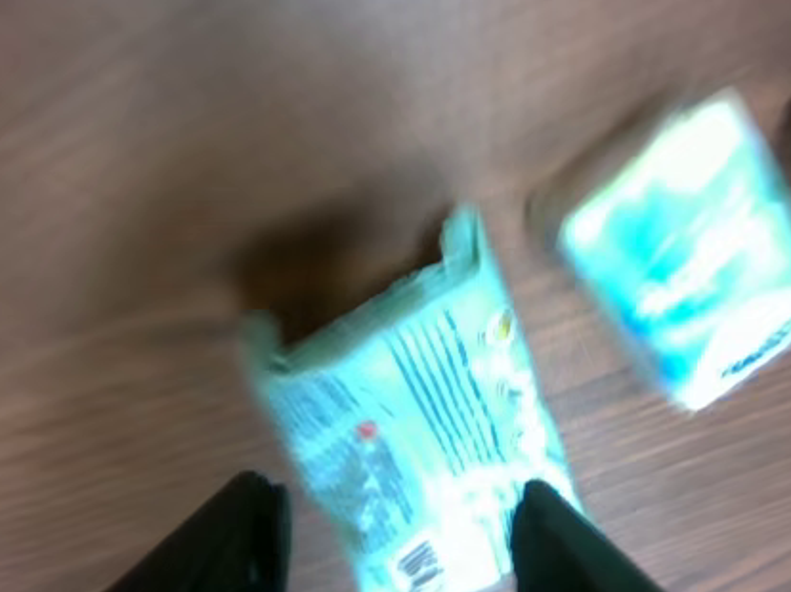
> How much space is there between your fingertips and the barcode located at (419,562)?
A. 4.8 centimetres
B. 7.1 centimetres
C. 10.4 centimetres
C. 10.4 centimetres
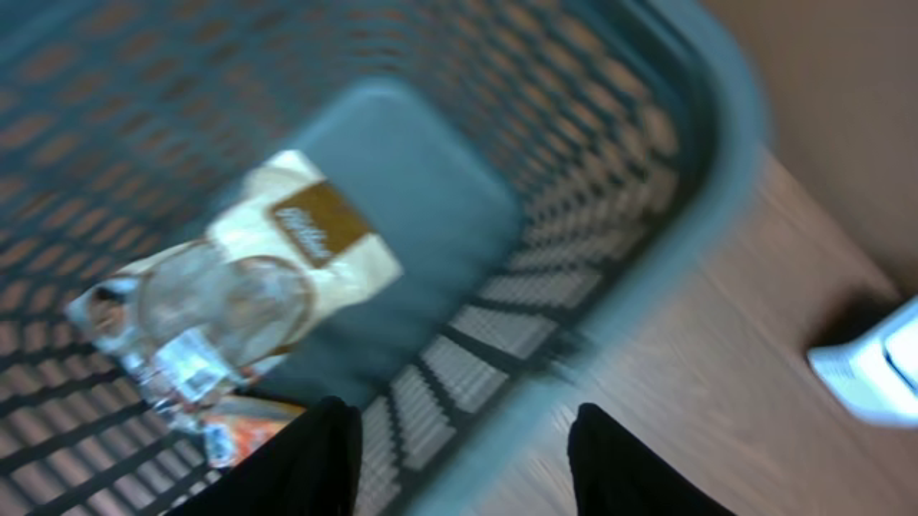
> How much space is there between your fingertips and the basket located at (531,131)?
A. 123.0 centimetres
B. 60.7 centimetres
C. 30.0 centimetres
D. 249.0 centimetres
C. 30.0 centimetres
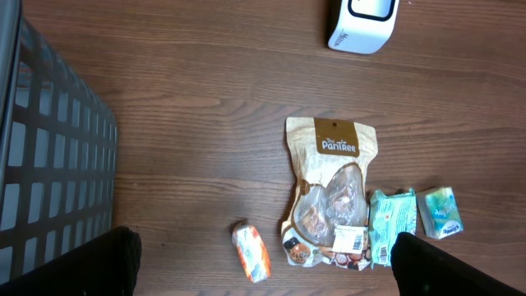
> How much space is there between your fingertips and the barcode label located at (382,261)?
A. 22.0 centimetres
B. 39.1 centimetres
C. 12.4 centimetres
B. 39.1 centimetres
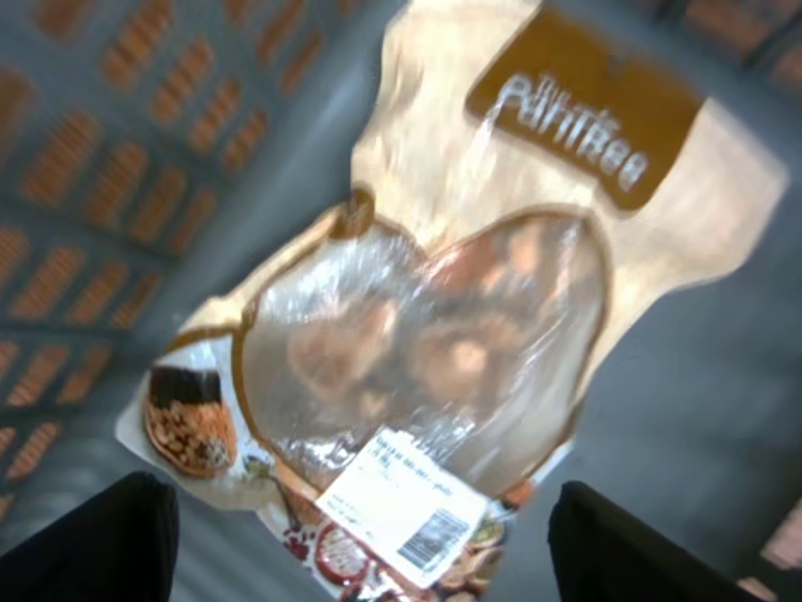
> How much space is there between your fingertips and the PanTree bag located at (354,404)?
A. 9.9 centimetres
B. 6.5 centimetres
A. 9.9 centimetres
